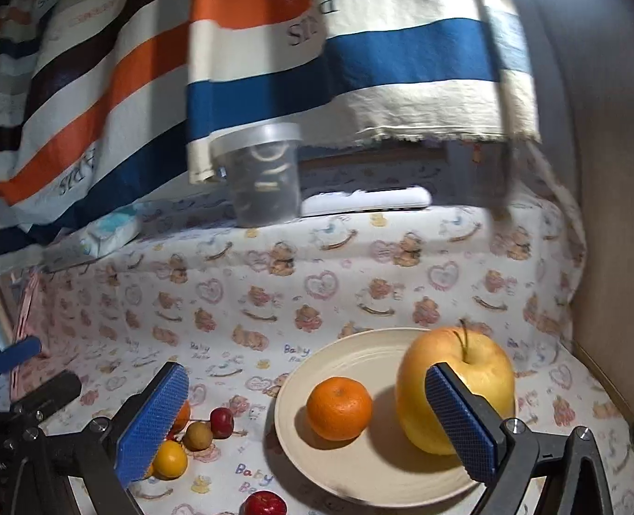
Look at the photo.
Is pixel (460, 334) or is pixel (181, 144) the farther one from the camera?
(a) pixel (460, 334)
(b) pixel (181, 144)
Answer: b
Is it pixel (156, 68) or pixel (354, 408) that's farther from the camera?
(a) pixel (354, 408)
(b) pixel (156, 68)
Answer: b
How far is pixel (157, 79) beyond pixel (139, 484) as seen from the camera?
(a) 13.5 centimeters
(b) 7.3 centimeters
(c) 24.9 centimeters
Answer: a
what depth is pixel (174, 72) at
(a) 27.8 centimeters
(b) 131.9 centimeters
(c) 60.6 centimeters
(d) 287.1 centimeters
Answer: a
Distance between pixel (460, 334) and pixel (157, 79) please
(a) 43.2 centimeters
(b) 91.4 centimeters
(c) 20.4 centimeters
Answer: a
